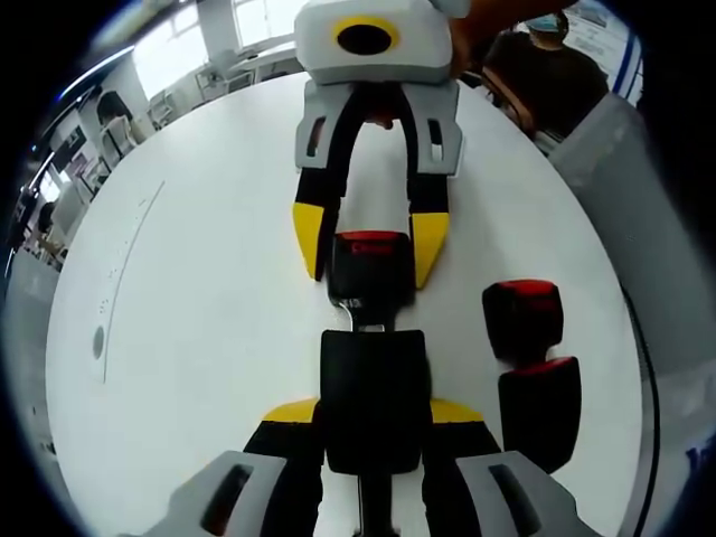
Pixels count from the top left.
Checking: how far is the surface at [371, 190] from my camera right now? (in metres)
Approx. 0.188 metres
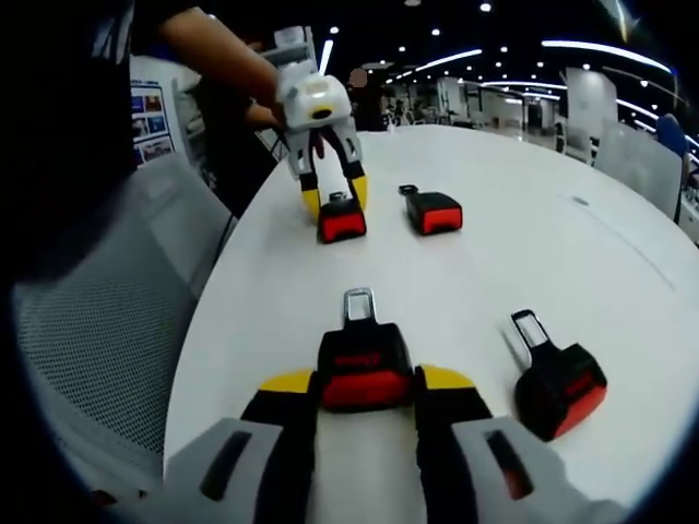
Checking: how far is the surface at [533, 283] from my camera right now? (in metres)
Approx. 0.157 metres
